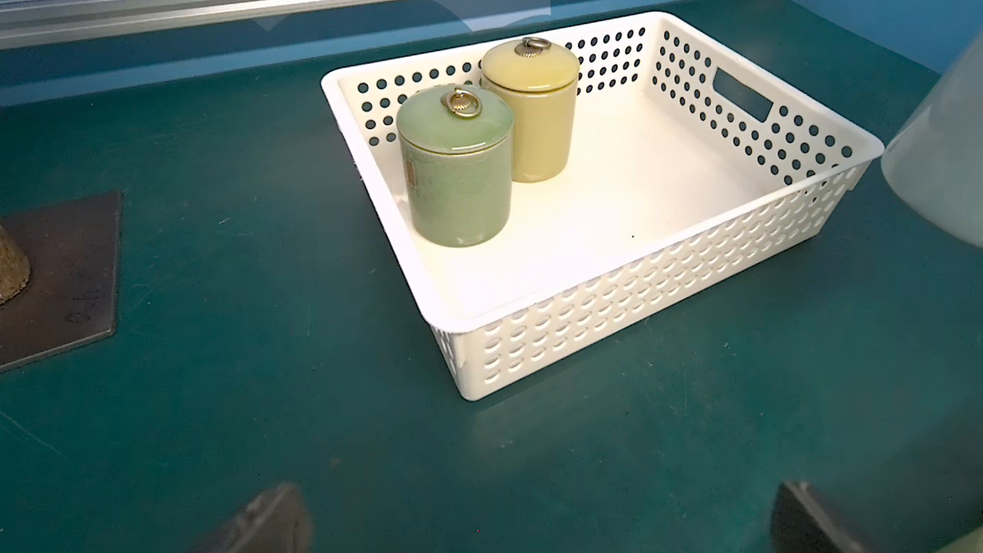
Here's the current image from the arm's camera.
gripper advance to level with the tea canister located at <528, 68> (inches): 12
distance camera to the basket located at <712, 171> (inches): 17
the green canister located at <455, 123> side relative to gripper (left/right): left
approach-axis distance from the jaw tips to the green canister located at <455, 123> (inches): 9
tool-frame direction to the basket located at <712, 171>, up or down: down
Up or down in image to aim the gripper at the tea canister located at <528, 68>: up
